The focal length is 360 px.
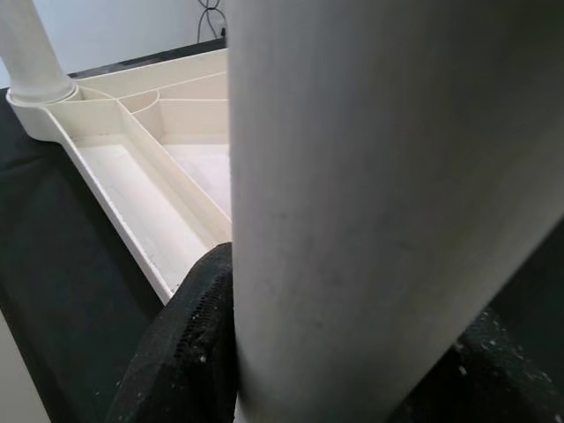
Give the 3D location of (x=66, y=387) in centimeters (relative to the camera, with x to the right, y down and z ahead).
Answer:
(-11.1, 9.3, 18.4)

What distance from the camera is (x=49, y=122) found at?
0.30m

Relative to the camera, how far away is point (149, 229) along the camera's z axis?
0.805ft

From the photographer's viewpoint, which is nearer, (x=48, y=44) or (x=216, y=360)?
(x=216, y=360)

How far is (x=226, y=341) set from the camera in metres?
0.06

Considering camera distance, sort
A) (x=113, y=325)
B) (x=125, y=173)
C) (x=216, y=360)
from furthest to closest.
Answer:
1. (x=125, y=173)
2. (x=113, y=325)
3. (x=216, y=360)

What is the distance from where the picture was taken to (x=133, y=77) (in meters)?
0.34

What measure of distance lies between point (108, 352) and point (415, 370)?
18.9cm

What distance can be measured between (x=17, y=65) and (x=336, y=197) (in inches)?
13.91

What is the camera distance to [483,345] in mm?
60

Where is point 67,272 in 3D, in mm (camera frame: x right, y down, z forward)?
(-137, 42, 228)

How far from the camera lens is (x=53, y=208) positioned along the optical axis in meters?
0.26

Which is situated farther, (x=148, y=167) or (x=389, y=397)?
(x=148, y=167)

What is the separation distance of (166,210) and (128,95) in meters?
0.13

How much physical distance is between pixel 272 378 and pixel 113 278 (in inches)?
7.77

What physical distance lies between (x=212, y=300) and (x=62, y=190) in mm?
265

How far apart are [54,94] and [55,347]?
0.22 metres

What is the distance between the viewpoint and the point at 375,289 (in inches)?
2.17

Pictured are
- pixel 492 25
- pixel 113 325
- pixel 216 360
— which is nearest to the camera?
pixel 492 25

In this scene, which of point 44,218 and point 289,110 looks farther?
point 44,218

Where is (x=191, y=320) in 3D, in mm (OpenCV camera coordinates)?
(-16, 20, 62)

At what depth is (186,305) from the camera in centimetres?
6.4

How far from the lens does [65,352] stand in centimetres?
19.6
